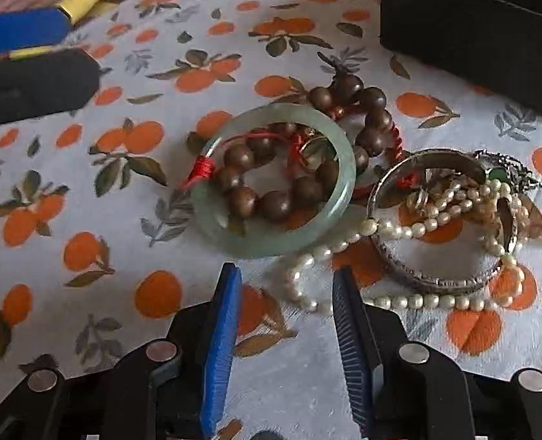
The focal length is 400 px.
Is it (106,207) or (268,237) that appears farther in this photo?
(106,207)

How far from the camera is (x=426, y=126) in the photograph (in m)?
0.186

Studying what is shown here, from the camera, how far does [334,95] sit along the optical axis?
0.194 m

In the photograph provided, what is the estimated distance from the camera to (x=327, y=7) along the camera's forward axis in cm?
27.5

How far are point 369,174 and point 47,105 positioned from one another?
0.133 meters

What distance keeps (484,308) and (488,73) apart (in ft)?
0.444

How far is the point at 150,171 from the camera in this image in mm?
195

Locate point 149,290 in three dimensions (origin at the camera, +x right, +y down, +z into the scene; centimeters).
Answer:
(-5.0, 2.9, 15.6)

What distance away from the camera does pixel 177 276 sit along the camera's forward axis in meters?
0.158

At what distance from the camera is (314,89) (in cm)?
19.6

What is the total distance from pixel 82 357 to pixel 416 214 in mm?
149

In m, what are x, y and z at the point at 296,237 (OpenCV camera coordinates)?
(0.010, 0.007, 0.156)

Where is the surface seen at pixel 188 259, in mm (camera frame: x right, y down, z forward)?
(-34, 17, 162)

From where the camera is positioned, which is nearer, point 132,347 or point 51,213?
point 132,347

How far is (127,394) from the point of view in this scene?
0.068 m

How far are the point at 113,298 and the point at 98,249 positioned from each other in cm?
2.8

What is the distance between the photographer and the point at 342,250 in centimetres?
15.4

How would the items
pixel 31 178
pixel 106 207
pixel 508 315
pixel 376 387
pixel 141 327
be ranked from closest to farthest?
pixel 376 387, pixel 508 315, pixel 141 327, pixel 106 207, pixel 31 178

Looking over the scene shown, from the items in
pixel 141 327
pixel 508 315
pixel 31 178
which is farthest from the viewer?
pixel 31 178

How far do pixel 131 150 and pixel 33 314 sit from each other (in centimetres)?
10.3

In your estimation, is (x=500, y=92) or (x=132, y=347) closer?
(x=132, y=347)

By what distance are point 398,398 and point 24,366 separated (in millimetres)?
151

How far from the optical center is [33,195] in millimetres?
199
